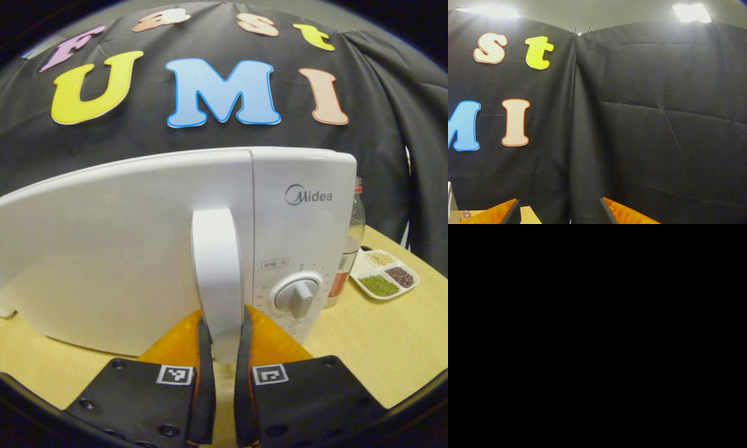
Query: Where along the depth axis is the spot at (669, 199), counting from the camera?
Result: Approx. 50.3 centimetres.
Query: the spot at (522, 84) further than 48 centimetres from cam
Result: Yes.
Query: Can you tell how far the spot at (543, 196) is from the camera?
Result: Approx. 80.0 centimetres.
